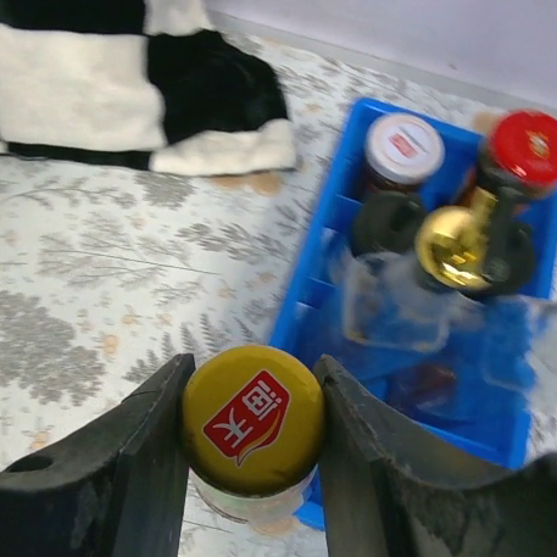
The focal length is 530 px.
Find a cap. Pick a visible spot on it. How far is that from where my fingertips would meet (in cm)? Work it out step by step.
Where the fingertips would meet: at (253, 363), depth ≈ 14.9 cm
Cap: at (252, 395), depth ≈ 11.3 cm
Ahead = object depth - fingertip depth = 11.3 - 14.9 = -3.6 cm
Right of the fingertips ≈ 0.0 cm
Down from the fingertips ≈ 0.2 cm
Distance = sqrt(ahead^2 + right^2 + down^2) = sqrt((-3.6)^2 + 0.0^2 + 0.2^2) = 3.6 cm
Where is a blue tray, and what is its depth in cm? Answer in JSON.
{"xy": [493, 439], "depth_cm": 38.4}
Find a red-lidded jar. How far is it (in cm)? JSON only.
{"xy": [529, 149], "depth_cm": 38.8}
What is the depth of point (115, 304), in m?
0.47
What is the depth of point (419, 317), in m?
0.26
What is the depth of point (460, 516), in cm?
4.6
